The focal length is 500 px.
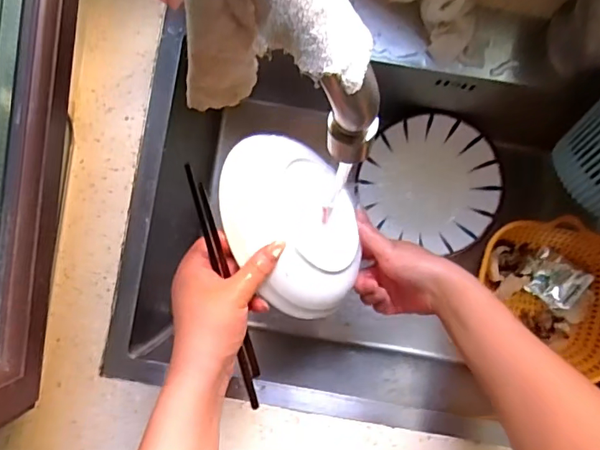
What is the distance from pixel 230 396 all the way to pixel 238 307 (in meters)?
0.16

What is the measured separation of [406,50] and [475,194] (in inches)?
9.45

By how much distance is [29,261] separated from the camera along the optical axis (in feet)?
1.02

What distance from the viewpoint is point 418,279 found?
50.8 cm

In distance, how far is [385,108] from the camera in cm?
64.6

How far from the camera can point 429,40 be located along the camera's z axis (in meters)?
0.52

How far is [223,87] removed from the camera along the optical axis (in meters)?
0.29

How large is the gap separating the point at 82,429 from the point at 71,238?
19.8cm

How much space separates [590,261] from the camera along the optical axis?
0.70m

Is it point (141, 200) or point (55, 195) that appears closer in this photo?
point (55, 195)

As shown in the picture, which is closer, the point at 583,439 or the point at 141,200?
the point at 583,439

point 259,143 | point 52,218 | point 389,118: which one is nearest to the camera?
point 52,218

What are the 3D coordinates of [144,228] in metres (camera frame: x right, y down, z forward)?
(-0.163, 0.003, 0.522)

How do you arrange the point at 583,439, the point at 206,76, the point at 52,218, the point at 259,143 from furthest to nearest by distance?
the point at 259,143
the point at 583,439
the point at 52,218
the point at 206,76

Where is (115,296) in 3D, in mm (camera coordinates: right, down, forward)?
(-193, 75, 521)

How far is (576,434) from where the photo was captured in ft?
1.20

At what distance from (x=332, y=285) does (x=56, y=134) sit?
282 millimetres

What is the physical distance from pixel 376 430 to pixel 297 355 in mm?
249

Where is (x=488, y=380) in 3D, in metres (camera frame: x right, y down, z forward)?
(0.164, 0.135, 0.435)

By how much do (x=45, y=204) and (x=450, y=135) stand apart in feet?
1.72

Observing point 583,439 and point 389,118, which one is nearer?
point 583,439

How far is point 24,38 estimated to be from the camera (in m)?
0.30

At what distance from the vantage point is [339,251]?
50.5cm
